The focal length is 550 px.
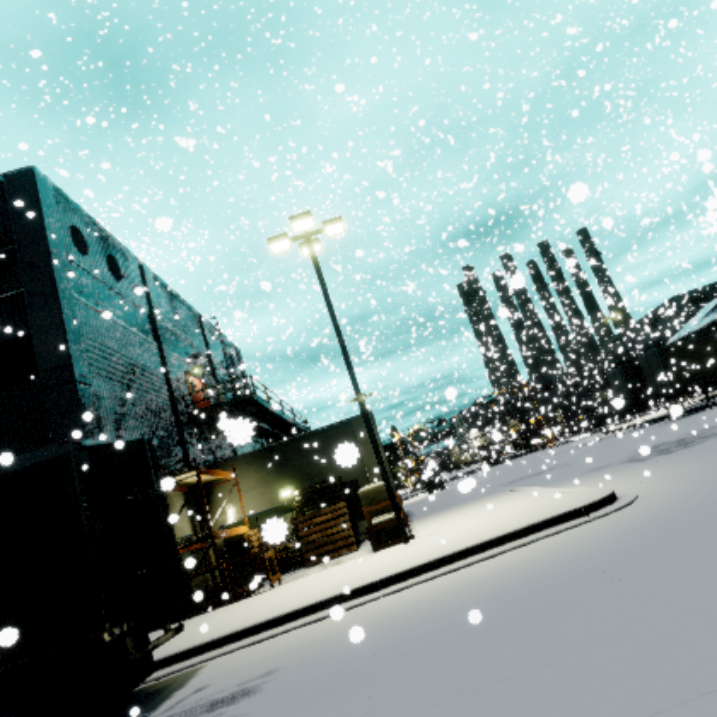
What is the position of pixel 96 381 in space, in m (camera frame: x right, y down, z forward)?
(-8.48, 0.75, 18.42)

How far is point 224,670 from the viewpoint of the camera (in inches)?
354

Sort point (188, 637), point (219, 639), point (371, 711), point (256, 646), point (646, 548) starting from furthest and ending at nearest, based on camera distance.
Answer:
point (188, 637), point (219, 639), point (256, 646), point (646, 548), point (371, 711)

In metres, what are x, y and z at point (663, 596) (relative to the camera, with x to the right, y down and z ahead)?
(2.96, 2.31, 5.16)

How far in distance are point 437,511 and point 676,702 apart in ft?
66.6

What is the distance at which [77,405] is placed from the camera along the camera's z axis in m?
16.5

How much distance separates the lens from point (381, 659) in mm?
6487

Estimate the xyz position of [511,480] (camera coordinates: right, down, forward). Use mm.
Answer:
(8757, 6952, 30733)

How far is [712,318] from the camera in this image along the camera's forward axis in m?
41.8

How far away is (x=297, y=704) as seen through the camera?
6.02 meters

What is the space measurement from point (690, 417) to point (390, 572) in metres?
27.3

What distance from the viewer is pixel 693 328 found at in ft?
146

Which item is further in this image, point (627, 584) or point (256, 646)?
point (256, 646)

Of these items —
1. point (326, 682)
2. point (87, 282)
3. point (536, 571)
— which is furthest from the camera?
point (87, 282)

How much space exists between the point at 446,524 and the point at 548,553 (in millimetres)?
7739

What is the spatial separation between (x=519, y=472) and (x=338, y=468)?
1762cm

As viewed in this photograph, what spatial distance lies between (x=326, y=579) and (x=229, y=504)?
1116 centimetres

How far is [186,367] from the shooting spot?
93.7ft

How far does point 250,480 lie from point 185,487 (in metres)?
2.66

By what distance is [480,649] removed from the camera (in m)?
5.59

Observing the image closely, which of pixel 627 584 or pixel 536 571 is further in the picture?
pixel 536 571

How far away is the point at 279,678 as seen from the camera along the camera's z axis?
7310 mm

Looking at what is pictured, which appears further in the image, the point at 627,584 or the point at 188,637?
the point at 188,637
